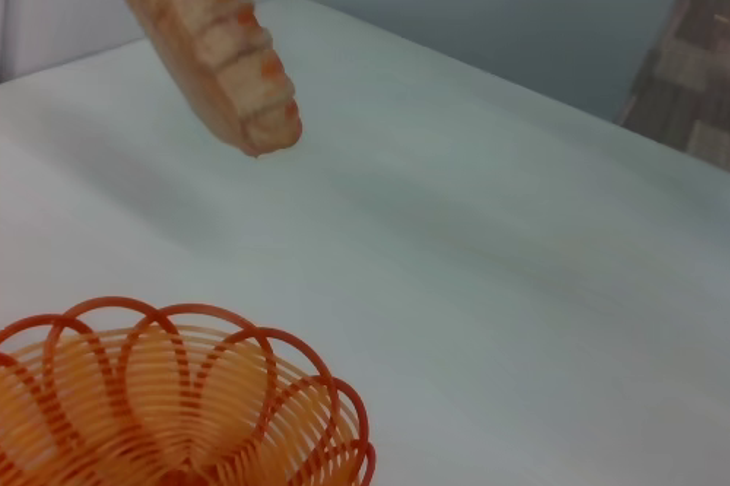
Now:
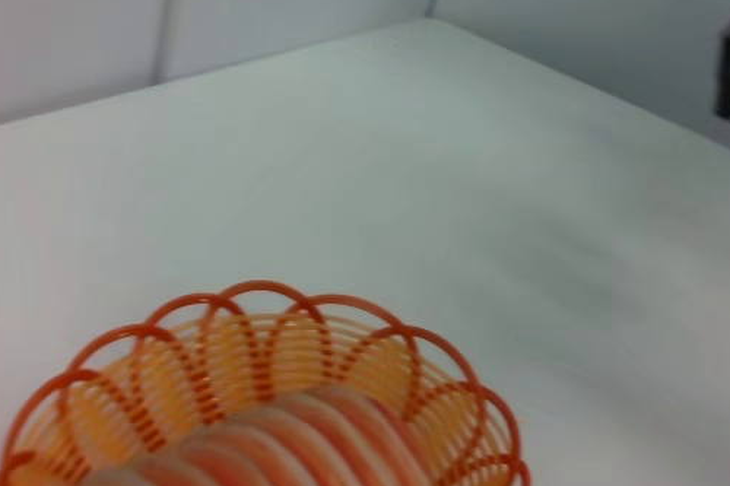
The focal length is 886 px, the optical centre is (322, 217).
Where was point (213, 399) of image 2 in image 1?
[65, 419]
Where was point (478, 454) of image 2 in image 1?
[332, 443]
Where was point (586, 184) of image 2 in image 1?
[445, 158]
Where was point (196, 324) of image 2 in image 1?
[40, 346]
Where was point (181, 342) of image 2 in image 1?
[25, 365]
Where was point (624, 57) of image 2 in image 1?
[480, 28]
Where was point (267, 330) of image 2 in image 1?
[119, 346]
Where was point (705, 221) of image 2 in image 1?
[558, 186]
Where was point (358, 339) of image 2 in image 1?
[213, 345]
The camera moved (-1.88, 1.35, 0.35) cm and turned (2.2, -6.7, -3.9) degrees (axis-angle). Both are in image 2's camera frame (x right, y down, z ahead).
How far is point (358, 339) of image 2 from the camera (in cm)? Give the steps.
In image 1: (213, 345)
Lens distortion: small
With the camera's turn undone = (213, 345) rotated by (-2.2, 6.7, 3.9) degrees = (307, 375)
Shift in x = 307 - 358 = -51 px
Pixels from centre = 307 - 322 = -15 px
Depth = (focal length * move right - pixels from centre * move ahead) / shift = (886 * (-1.88) - (-15) * 0.35) / (-51) = (-1665.68 - (-5.25)) / (-51) = -1660.43 / (-51) = 32.6 cm
